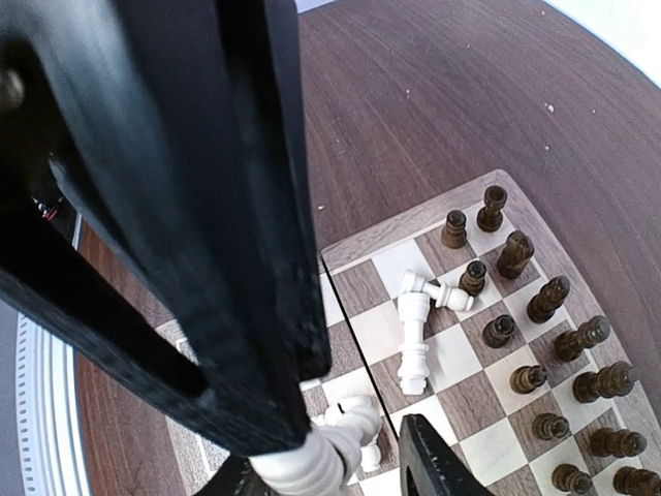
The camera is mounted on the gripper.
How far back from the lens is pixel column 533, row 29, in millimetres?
332
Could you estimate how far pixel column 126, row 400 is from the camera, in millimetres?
241
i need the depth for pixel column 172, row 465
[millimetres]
208
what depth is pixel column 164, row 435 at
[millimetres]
220
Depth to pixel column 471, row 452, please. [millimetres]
155
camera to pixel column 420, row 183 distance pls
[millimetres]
267
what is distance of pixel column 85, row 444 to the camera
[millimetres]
228
